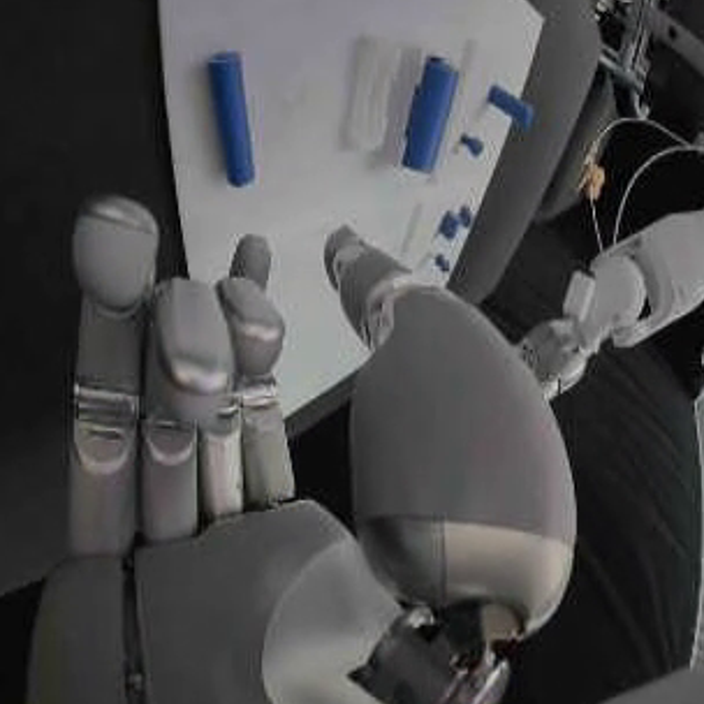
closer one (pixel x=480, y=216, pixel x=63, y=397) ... pixel x=63, y=397
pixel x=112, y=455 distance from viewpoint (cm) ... 6
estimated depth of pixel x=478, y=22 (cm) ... 19
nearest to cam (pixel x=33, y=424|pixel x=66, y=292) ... pixel x=66, y=292
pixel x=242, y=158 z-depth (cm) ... 13
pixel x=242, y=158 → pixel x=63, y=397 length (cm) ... 16
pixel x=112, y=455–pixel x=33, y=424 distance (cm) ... 16
